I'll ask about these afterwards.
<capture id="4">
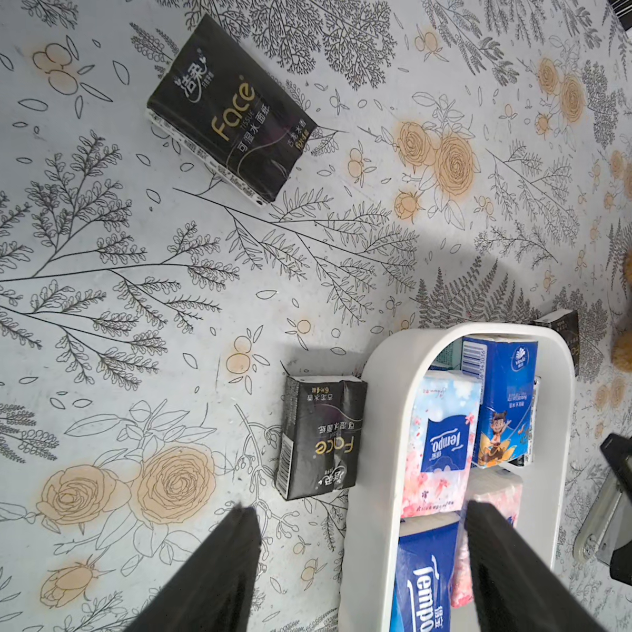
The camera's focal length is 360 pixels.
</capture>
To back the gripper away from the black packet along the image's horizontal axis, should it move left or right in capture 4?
right
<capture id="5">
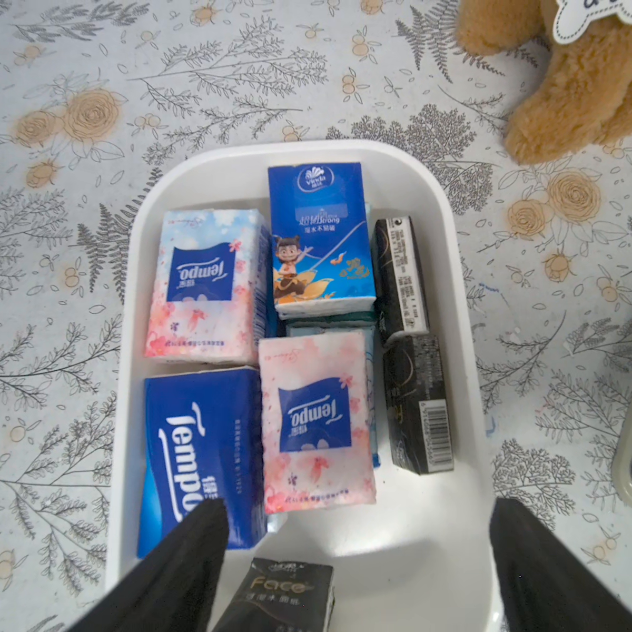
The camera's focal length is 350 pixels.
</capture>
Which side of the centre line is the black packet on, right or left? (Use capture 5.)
right
